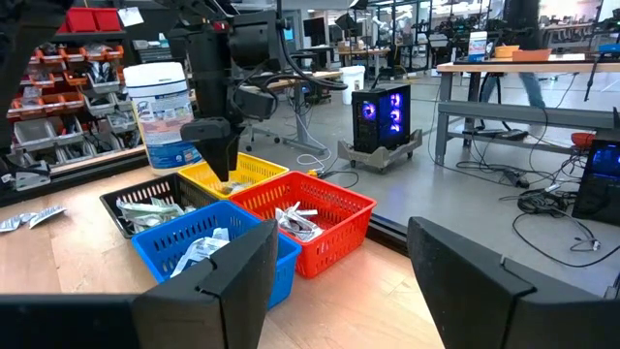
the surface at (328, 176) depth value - 283.7 centimetres.
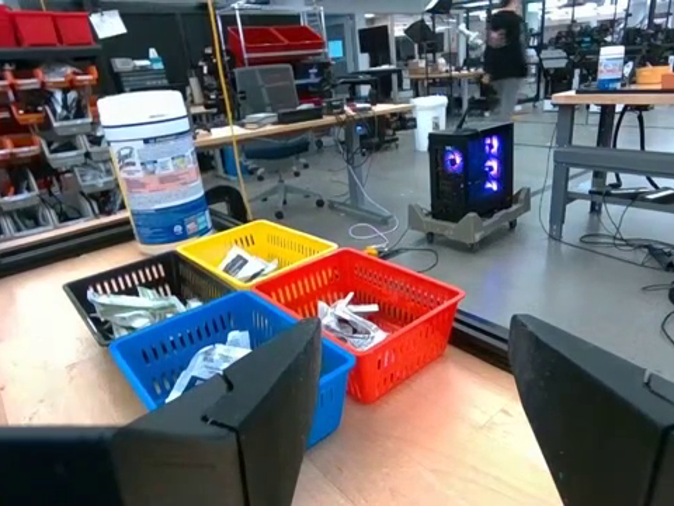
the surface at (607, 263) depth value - 232.9 centimetres.
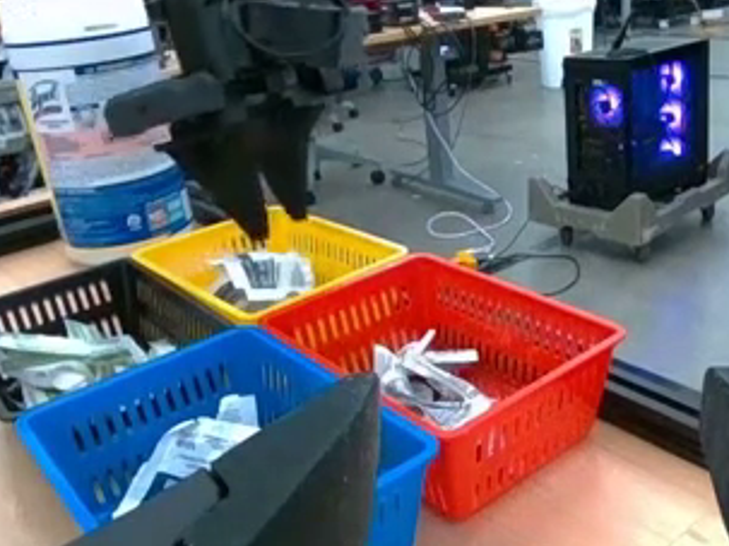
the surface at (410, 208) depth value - 353.5 centimetres.
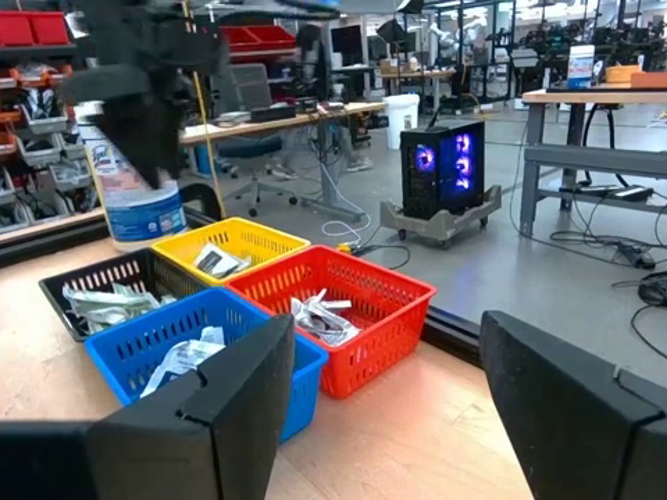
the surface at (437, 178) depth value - 268.9 centimetres.
